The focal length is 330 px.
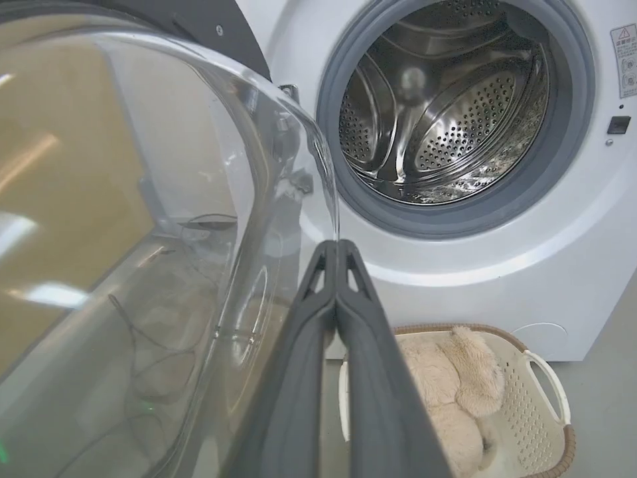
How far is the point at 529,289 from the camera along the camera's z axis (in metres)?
0.496

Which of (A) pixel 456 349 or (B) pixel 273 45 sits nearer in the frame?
(B) pixel 273 45

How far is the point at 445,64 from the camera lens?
25.77 inches

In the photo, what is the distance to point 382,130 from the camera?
76.8 cm

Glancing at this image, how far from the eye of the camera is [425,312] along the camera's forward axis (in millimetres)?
550

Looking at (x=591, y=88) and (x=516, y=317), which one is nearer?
(x=591, y=88)

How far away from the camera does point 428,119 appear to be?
73.8 cm

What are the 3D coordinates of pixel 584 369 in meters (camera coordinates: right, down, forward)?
(0.529, 0.262, 0.600)

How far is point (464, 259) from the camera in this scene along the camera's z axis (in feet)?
1.637

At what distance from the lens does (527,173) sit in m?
0.424

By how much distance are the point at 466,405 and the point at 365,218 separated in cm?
31.3

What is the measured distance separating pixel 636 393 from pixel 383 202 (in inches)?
23.93

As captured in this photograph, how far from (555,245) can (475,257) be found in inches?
4.48

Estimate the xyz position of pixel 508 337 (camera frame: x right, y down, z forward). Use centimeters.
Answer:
(31.2, 16.3, 51.3)

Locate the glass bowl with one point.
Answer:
[120, 200]

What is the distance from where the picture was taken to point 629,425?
50.4 cm

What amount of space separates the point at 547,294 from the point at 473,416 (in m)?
0.226
